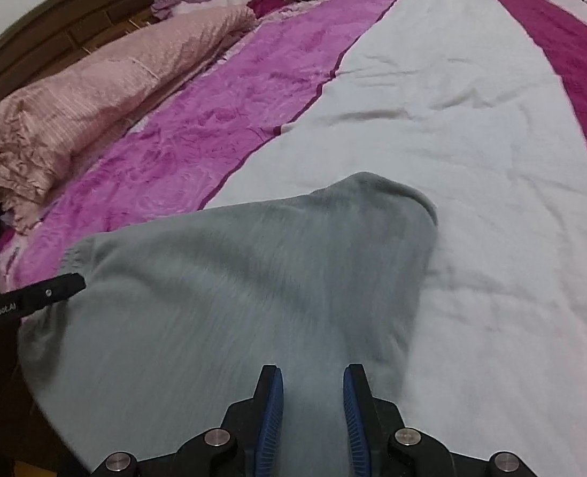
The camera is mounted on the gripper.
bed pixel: [473, 172]
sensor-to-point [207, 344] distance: 6 inches
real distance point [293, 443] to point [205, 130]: 15 inches
